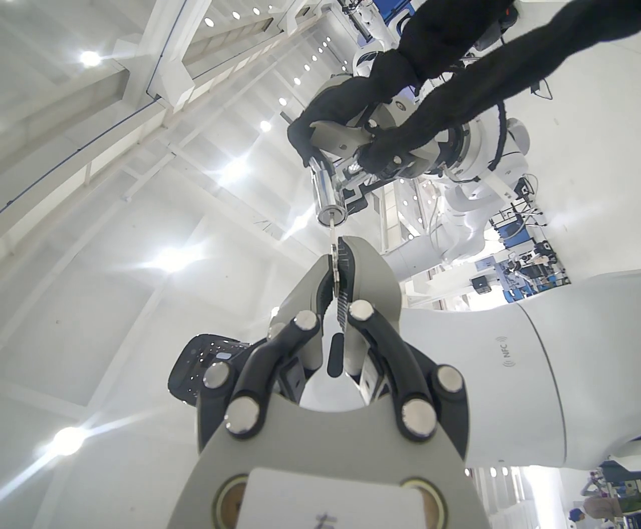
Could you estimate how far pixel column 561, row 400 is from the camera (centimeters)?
25.0 centimeters
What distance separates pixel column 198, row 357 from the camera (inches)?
25.2 inches
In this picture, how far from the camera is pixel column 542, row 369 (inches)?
10.6 inches
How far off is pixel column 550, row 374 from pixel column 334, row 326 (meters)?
0.285 meters
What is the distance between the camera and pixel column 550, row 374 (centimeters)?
26.2 centimeters
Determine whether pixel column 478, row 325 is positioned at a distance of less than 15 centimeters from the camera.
No
